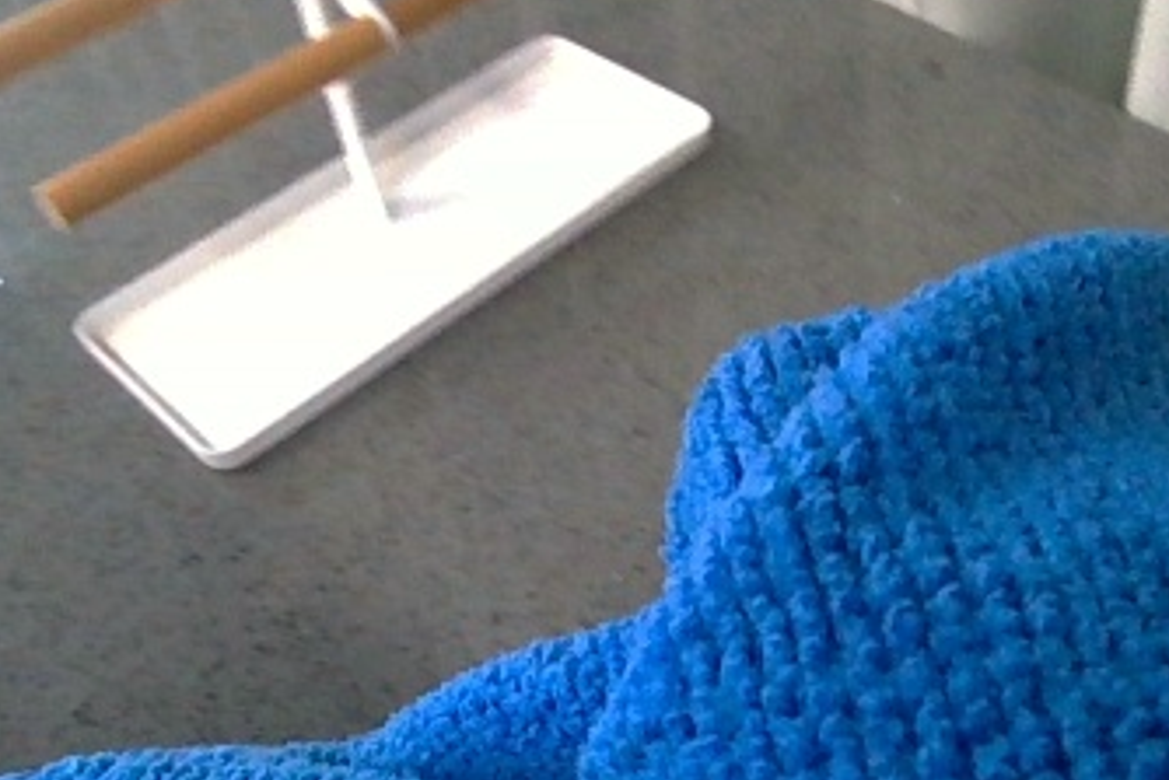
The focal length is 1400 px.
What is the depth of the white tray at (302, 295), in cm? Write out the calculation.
True span ≈ 25.7 cm
Edges: (142, 400), (656, 87)
Apparent span = sqrt((656 - 142)^2 + (400 - 87)^2) = 602 px
Distance = focal length * true span / apparent span = 1400 * 25.7 / 602 = 59.8 cm
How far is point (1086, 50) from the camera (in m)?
0.62
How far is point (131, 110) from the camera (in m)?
0.66
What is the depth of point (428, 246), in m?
0.56
